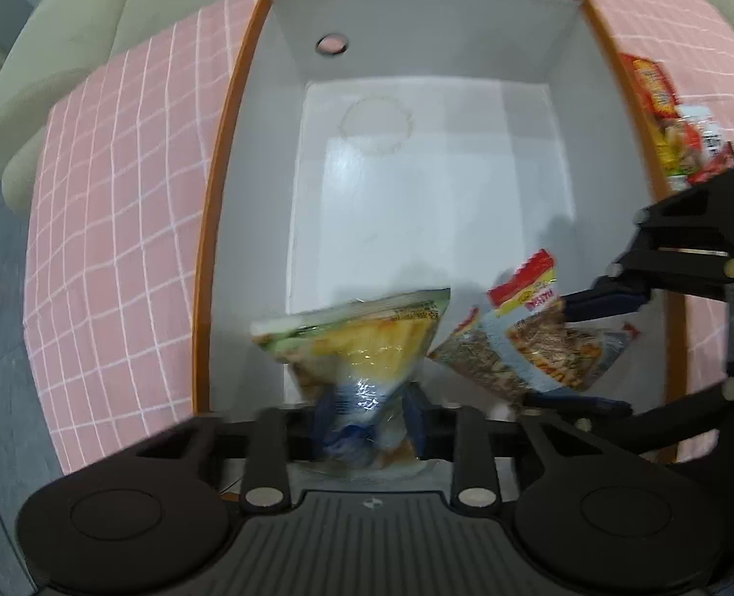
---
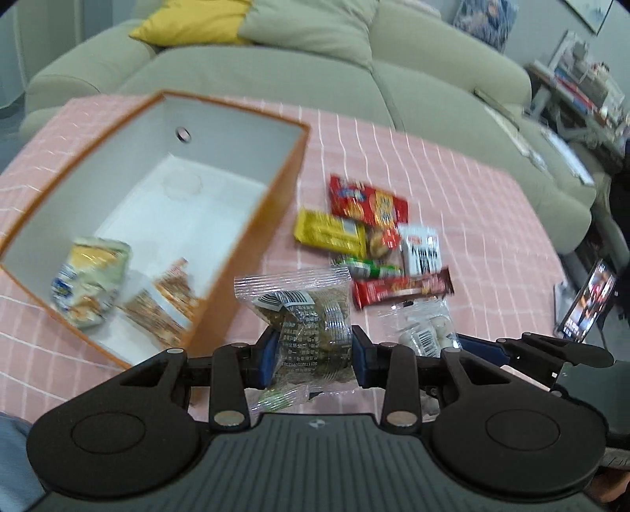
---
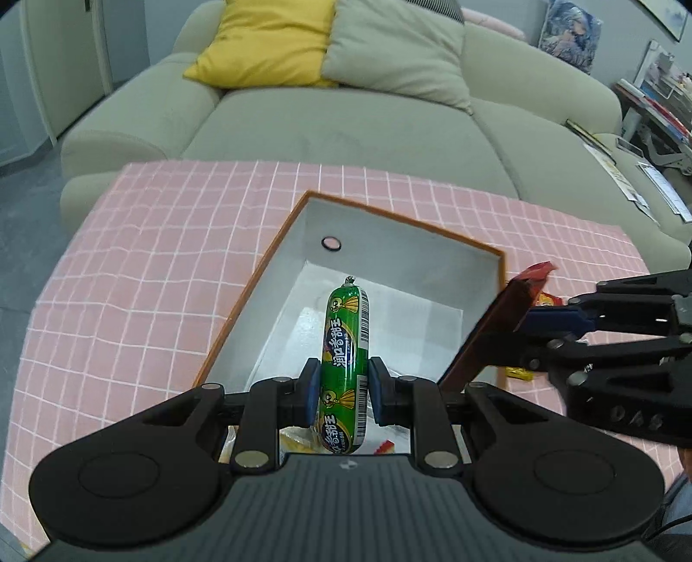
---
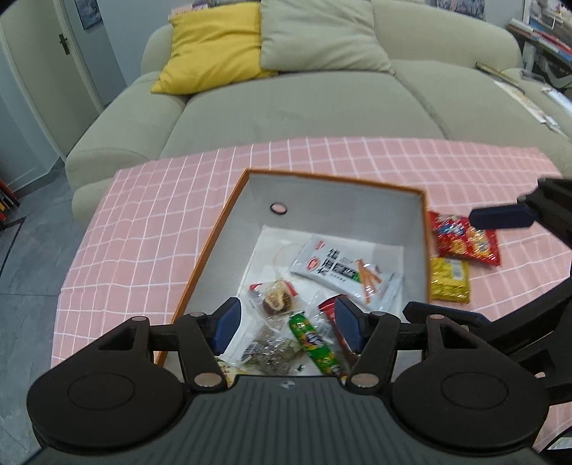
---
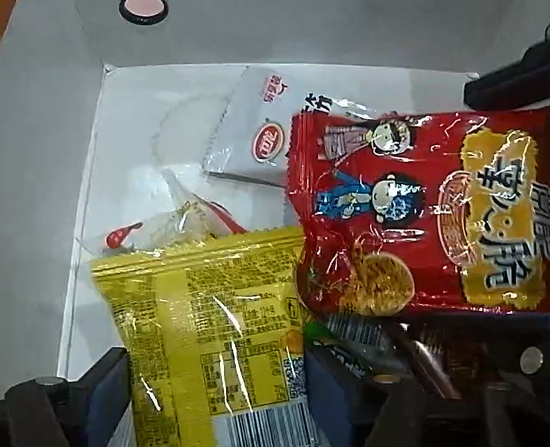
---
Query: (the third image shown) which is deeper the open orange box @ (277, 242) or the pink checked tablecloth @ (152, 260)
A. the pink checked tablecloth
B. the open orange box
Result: A.
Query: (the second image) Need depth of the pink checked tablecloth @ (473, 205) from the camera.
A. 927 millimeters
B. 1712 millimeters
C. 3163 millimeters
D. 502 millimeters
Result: D.
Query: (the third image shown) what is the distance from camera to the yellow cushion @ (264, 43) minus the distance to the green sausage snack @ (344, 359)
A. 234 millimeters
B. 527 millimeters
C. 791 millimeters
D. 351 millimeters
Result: B.
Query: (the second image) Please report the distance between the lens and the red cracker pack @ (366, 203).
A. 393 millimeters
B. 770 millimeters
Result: A.
